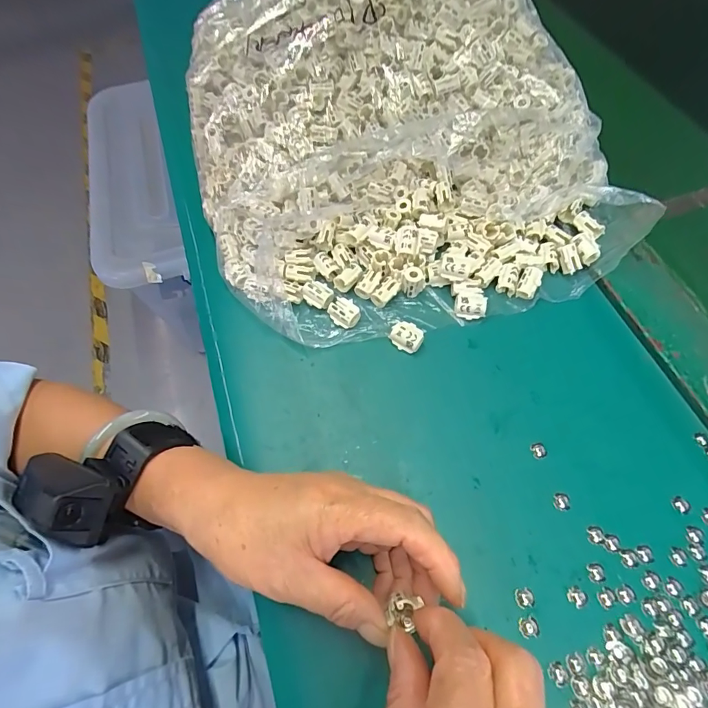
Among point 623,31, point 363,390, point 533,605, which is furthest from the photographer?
point 623,31

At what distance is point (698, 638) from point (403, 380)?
215mm

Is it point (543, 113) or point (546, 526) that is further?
point (543, 113)

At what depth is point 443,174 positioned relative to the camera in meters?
0.355

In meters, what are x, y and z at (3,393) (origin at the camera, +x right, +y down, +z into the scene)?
(-0.216, 0.024, 0.264)

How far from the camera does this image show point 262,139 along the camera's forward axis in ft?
1.160

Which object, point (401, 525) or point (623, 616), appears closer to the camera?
point (401, 525)

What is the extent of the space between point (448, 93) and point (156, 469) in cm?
36.7

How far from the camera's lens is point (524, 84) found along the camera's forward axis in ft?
1.179

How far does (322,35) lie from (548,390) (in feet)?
1.110

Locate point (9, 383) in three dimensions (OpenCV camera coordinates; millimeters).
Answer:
(-222, 19, 276)

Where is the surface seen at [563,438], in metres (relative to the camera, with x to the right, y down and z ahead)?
(0.137, 0.056, 0.281)

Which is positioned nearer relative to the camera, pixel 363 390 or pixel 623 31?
pixel 363 390

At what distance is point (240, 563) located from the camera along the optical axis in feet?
0.657

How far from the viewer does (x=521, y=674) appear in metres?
0.150

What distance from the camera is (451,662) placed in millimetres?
151

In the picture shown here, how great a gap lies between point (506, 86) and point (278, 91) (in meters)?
0.192

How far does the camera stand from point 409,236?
320 mm

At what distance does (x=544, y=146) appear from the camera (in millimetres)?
365

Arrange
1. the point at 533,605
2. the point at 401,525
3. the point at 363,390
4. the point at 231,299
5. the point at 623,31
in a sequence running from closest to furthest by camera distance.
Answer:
the point at 401,525 → the point at 533,605 → the point at 363,390 → the point at 231,299 → the point at 623,31

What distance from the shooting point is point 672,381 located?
0.295m

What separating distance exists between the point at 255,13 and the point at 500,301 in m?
0.361

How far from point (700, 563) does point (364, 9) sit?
471mm
